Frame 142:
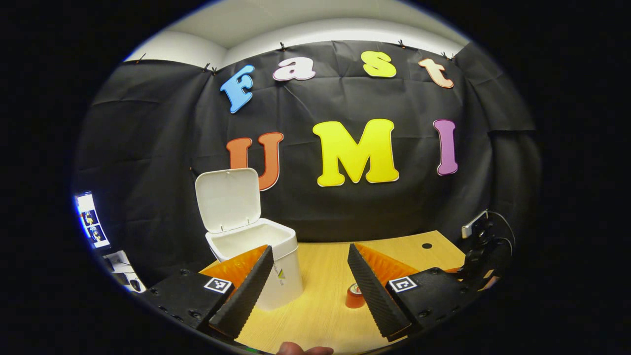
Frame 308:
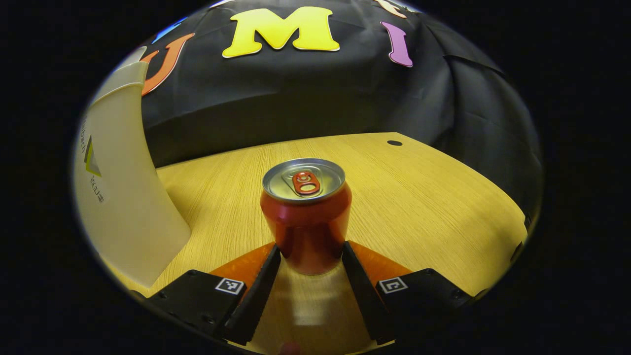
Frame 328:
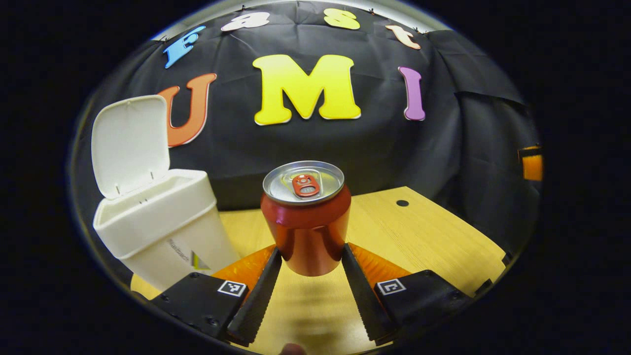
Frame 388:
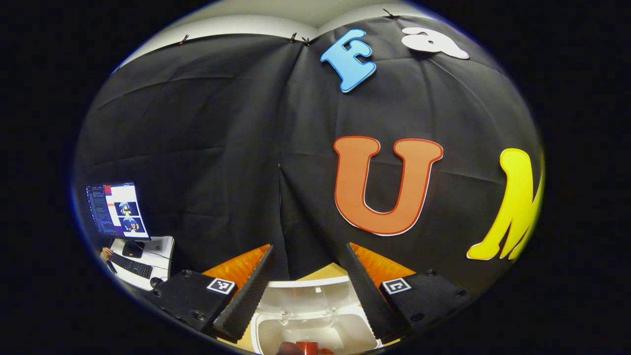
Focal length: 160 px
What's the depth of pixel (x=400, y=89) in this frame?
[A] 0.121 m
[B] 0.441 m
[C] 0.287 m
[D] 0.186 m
[C] 0.287 m
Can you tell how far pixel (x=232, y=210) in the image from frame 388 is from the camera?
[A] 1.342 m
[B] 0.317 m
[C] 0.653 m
[C] 0.653 m
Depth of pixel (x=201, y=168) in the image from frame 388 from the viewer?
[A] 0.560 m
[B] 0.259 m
[A] 0.560 m
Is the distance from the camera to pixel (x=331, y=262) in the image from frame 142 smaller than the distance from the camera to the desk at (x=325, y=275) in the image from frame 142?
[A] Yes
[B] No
[B] No
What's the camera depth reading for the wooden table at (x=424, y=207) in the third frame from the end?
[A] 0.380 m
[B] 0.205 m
[B] 0.205 m
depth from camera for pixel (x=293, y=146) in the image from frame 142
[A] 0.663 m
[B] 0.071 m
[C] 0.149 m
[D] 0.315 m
[A] 0.663 m
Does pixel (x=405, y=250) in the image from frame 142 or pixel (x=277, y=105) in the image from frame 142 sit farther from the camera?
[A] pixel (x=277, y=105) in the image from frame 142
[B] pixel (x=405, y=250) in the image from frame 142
[A] pixel (x=277, y=105) in the image from frame 142
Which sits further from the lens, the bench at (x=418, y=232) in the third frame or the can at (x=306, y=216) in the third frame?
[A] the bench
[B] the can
[A] the bench
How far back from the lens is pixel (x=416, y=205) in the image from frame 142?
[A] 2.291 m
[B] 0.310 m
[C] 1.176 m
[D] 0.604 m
[D] 0.604 m
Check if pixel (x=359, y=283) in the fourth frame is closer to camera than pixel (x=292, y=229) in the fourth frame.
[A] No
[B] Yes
[B] Yes
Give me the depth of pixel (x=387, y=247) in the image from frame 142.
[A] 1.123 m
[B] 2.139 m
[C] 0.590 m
[C] 0.590 m
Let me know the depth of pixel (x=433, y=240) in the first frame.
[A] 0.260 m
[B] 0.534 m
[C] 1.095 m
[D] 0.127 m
[B] 0.534 m
